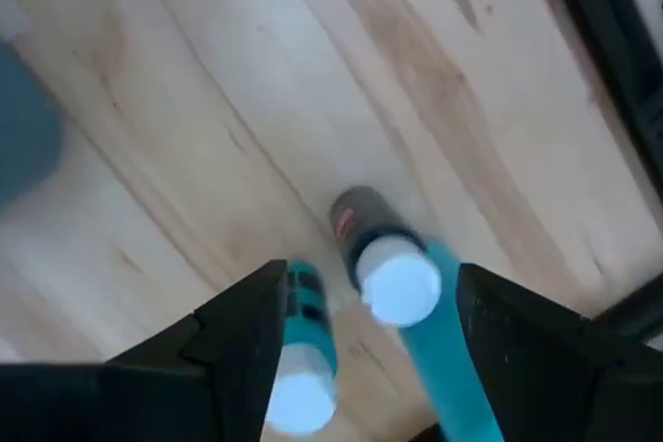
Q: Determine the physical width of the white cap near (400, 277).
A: 3.2 cm
